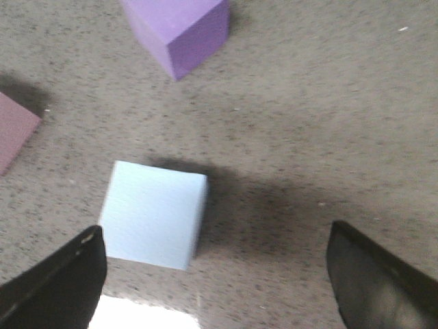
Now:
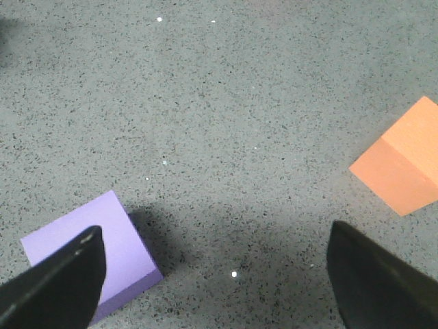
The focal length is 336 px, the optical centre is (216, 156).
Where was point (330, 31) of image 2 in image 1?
out of view
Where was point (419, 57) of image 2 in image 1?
out of view
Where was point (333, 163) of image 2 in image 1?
out of view
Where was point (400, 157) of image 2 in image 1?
out of view
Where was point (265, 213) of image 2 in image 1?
out of view
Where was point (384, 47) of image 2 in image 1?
out of view
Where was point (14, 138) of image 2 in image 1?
out of view
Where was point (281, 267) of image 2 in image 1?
out of view
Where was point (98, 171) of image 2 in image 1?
out of view
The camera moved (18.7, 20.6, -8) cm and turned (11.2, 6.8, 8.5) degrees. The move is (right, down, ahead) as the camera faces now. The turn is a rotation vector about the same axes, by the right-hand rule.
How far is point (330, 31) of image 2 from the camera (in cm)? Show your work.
Match in image 1: out of view, so can't triangulate
Depth ≈ 37.7 cm
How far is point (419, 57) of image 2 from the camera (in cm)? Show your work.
Match in image 1: out of view, so can't triangulate
Depth ≈ 37.1 cm
